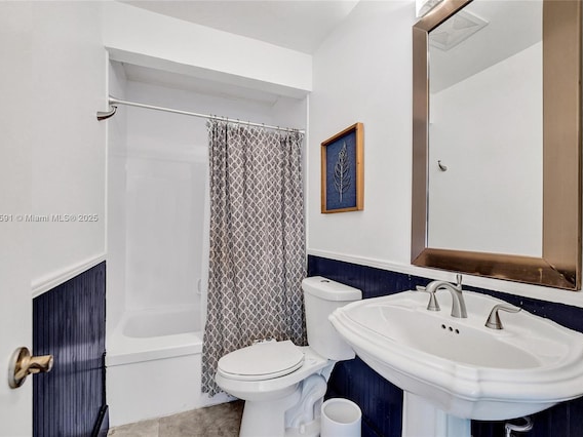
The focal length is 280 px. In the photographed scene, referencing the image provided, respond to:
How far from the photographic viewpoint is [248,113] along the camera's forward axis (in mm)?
2825

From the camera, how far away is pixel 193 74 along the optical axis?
1859 millimetres

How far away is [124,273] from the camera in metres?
2.40

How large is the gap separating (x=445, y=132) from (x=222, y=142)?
1.33 metres

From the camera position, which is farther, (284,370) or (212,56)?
(212,56)

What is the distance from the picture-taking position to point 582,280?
2.27ft

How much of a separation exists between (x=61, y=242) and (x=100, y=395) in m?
1.03

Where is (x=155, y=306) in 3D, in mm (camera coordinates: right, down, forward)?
(-1212, 783, 2532)

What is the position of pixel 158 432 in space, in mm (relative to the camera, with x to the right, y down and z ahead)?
(-745, 1200, 1591)

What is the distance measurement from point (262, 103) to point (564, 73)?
2464mm

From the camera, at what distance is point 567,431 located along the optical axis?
718 millimetres

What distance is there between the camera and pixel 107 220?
1.66 m

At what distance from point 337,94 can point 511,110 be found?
1074mm

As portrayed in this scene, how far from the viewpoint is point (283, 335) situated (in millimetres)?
1985

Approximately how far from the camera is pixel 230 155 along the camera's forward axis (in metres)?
1.87

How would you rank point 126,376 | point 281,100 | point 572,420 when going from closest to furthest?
point 572,420 → point 126,376 → point 281,100

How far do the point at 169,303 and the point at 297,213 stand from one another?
1500mm

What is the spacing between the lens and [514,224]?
852 mm

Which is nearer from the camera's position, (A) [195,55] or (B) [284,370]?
(B) [284,370]

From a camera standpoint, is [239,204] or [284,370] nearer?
[284,370]

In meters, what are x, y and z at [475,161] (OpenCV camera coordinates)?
(0.65, -0.20, 0.98)

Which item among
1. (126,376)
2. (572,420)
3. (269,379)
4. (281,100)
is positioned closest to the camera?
(572,420)

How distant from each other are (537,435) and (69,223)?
1642 millimetres
